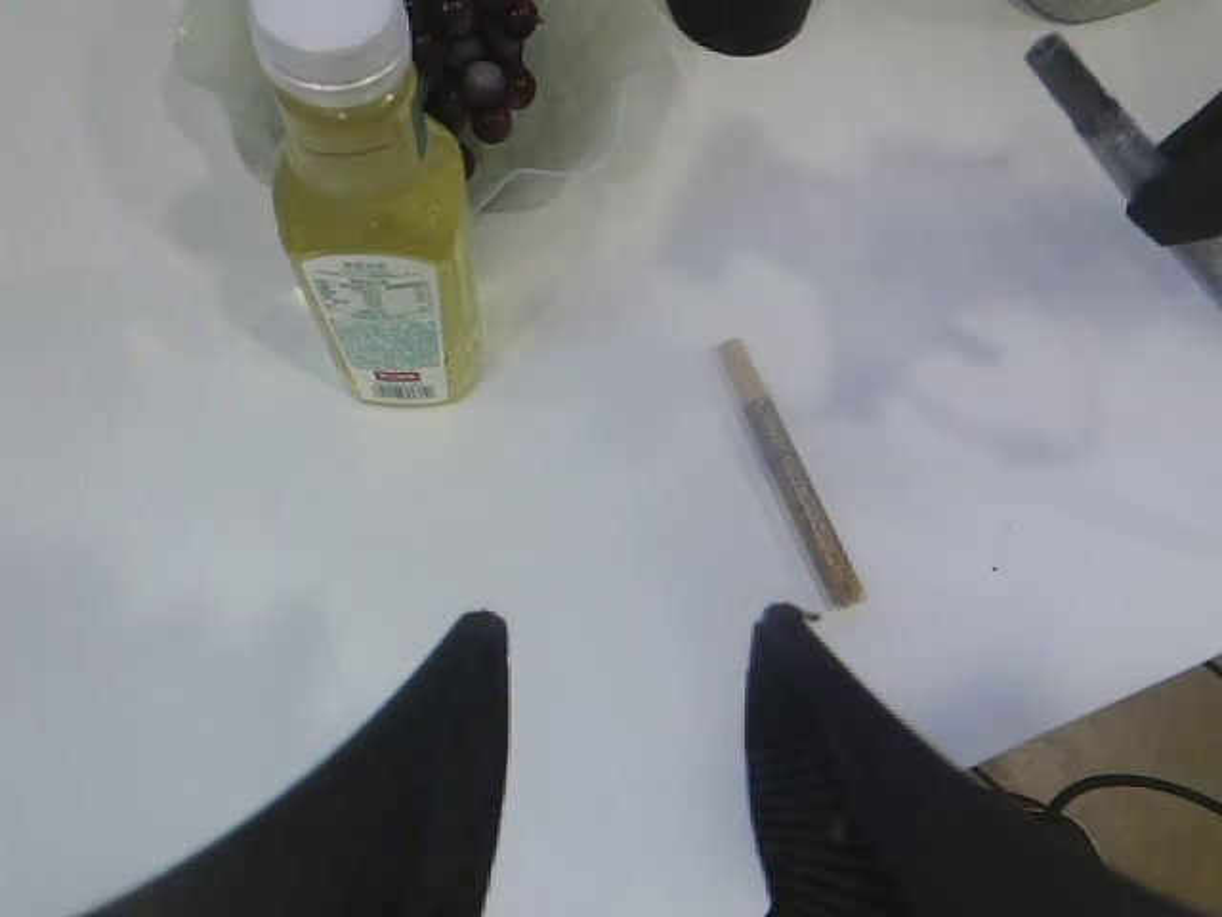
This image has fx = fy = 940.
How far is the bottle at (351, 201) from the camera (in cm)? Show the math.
True size: about 6.0 cm
Edges: (275, 211), (464, 187)
Size in pixels = sqrt((464 - 275)^2 + (211 - 187)^2) = 191 px
Distance from the camera = focal length * true size / size in pixels = 940 * 6.0 / 191 = 29.5 cm
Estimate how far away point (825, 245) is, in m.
0.469
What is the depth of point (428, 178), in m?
0.300
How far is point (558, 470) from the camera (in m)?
0.414
